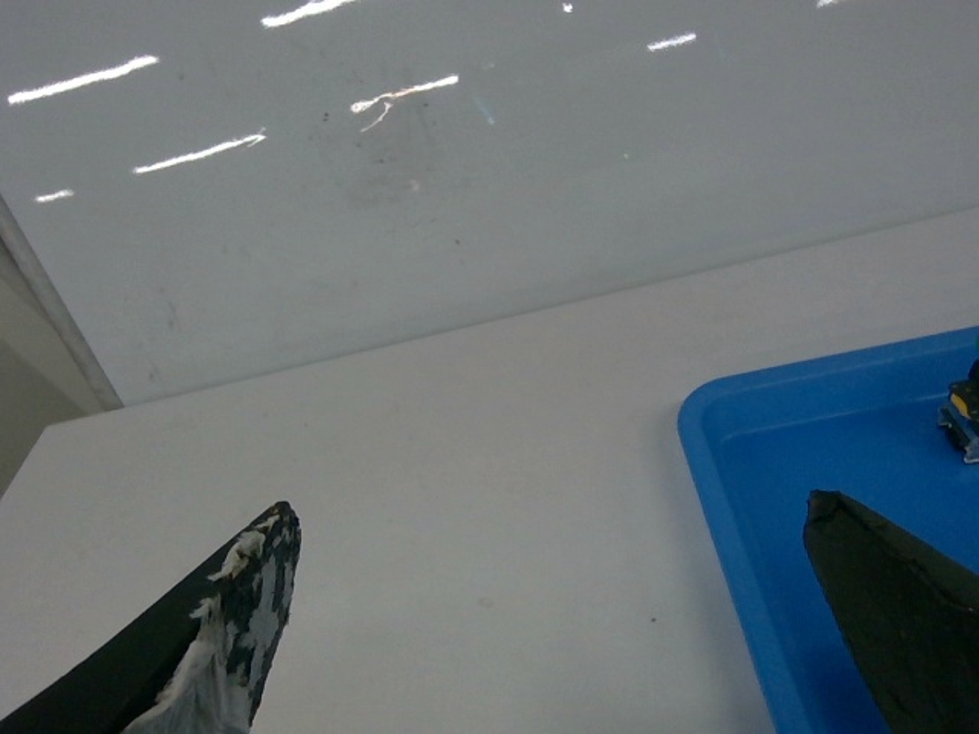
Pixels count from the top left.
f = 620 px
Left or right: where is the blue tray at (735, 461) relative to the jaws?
Right
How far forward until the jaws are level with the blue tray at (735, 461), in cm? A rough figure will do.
Approx. 21 centimetres
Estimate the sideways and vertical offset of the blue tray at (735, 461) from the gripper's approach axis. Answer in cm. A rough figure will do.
Right: 13 centimetres, then down: 15 centimetres
